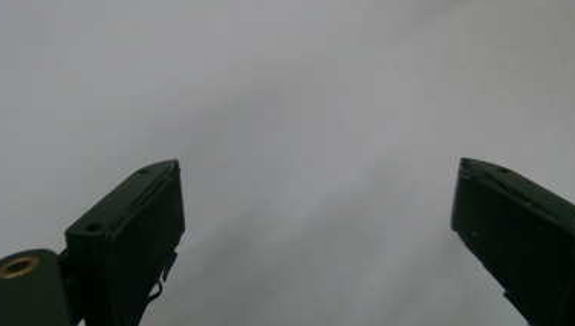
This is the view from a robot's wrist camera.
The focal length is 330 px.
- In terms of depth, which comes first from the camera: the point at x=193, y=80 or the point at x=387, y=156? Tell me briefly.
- The point at x=387, y=156, by the look of it.
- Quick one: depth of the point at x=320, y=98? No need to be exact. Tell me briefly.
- Looks like 0.16 metres.
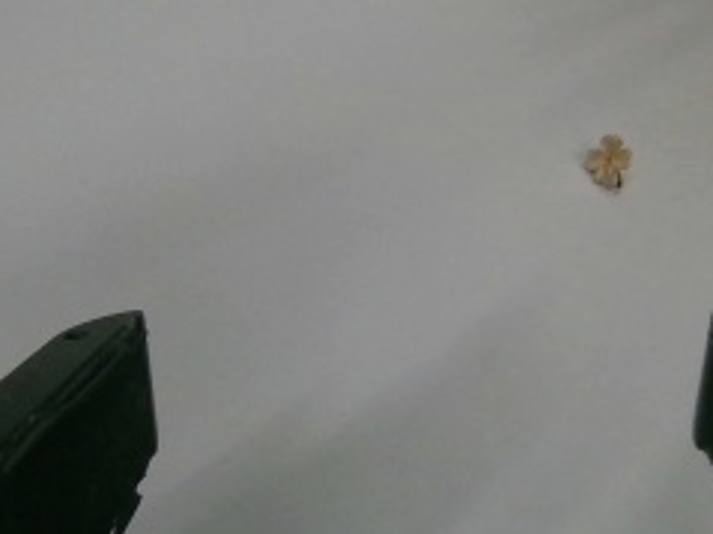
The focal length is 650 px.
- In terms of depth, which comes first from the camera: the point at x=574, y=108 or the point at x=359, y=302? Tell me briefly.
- The point at x=359, y=302, by the look of it.
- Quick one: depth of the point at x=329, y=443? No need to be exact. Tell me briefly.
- Looks like 0.13 metres.
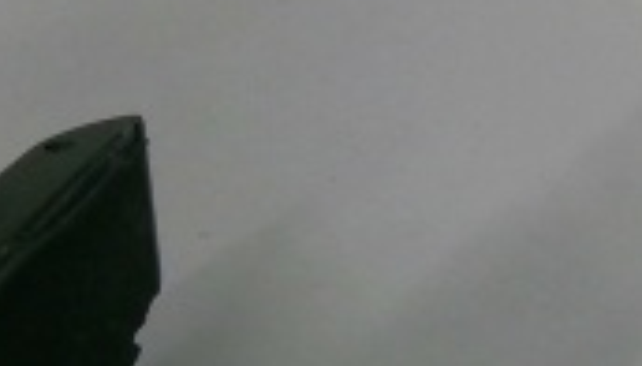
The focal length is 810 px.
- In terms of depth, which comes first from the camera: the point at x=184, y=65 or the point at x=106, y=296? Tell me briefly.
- The point at x=106, y=296, by the look of it.
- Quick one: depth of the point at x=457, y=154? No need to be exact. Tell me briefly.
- Looks like 0.13 metres.
